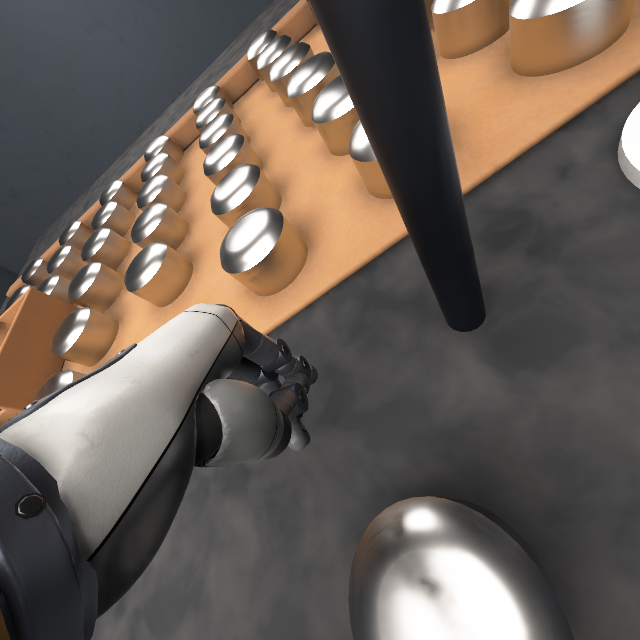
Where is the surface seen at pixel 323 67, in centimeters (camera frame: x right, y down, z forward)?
(0.5, -35.3, 41.7)

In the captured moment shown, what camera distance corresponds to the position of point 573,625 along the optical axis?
0.14 metres

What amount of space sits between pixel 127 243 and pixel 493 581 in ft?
2.57

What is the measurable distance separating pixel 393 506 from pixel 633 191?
0.853ft

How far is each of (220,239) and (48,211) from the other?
187.5 cm

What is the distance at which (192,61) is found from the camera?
4.661 feet

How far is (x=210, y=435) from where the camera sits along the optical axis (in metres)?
0.09

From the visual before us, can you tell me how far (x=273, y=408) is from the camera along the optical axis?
0.377ft

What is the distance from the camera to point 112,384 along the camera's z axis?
0.08m

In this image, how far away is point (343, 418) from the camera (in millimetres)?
237

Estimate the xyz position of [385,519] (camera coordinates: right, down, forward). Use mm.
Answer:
(32, 98, 146)

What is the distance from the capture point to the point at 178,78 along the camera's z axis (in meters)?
1.45

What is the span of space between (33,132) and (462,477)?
214.7 cm

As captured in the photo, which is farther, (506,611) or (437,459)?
(437,459)

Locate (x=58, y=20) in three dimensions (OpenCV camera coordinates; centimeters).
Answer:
(-106.1, -121.6, 121.2)

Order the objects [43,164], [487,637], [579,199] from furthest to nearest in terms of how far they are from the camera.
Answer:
1. [43,164]
2. [579,199]
3. [487,637]

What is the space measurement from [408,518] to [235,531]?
16.8 centimetres

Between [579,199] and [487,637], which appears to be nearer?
[487,637]

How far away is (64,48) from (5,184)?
0.74 metres

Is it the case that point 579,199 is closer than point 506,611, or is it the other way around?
point 506,611

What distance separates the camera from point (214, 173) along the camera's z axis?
18.41 inches

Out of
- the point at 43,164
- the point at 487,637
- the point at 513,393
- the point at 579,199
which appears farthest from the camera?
the point at 43,164

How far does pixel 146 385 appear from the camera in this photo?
7.8 centimetres
